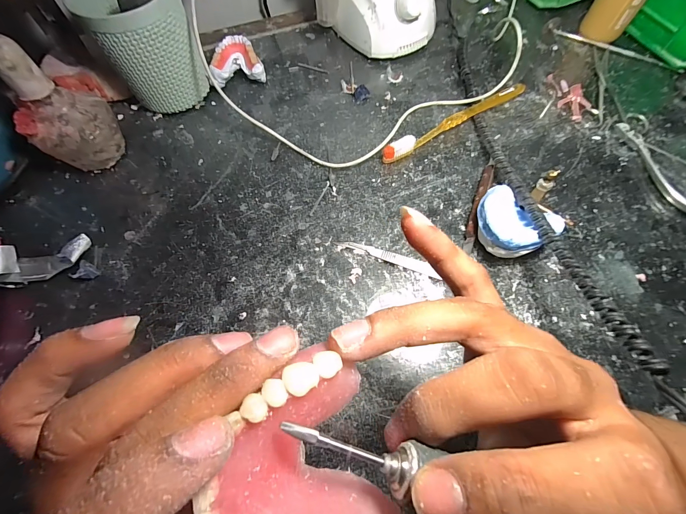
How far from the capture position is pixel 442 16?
44.2cm

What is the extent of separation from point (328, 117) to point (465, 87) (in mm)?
168

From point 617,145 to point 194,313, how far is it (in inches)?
18.33

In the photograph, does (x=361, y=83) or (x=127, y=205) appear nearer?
(x=127, y=205)

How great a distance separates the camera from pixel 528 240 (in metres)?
0.251

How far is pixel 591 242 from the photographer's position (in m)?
0.294

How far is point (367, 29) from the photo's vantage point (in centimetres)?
37.3

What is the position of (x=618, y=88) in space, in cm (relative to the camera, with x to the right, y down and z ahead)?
(32.9, -20.1, 37.3)

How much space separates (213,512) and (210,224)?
26.7cm

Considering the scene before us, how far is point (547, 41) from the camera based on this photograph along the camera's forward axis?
1.344 feet

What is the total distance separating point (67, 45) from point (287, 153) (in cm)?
25.7

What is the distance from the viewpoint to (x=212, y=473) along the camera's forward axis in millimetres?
71

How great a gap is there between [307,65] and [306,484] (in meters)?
0.441

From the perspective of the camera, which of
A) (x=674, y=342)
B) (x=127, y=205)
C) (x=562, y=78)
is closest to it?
(x=674, y=342)

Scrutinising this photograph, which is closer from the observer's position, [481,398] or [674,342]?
[481,398]

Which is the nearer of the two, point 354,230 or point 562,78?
point 354,230

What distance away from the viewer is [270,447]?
9.2 cm

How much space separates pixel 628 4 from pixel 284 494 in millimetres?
572

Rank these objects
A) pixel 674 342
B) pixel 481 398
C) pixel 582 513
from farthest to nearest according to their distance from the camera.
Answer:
pixel 674 342, pixel 481 398, pixel 582 513

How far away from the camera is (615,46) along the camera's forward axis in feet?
1.324

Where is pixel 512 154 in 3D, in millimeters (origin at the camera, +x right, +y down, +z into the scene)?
(183, -111, 338)

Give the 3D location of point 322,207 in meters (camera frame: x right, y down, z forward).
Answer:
(-0.021, -0.050, 0.314)

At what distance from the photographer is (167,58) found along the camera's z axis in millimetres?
311
